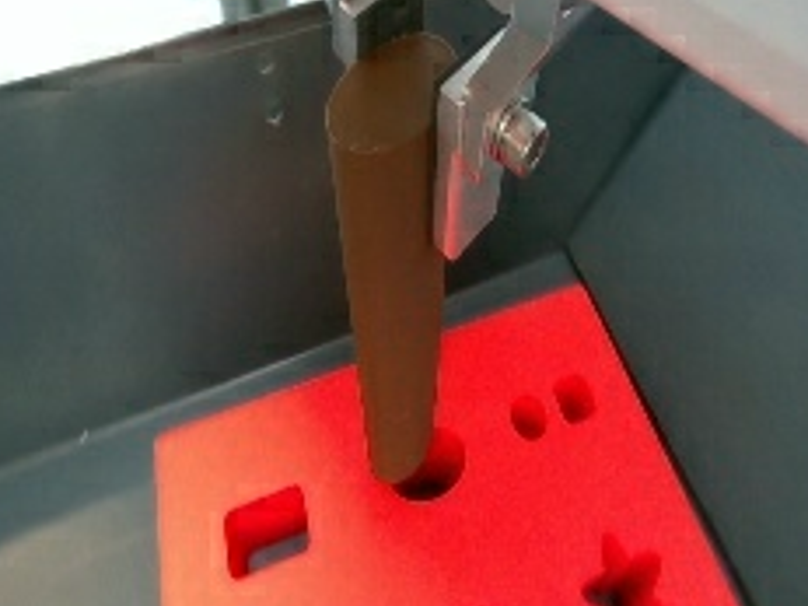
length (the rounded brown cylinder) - 14.5 centimetres
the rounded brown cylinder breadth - 2.8 centimetres
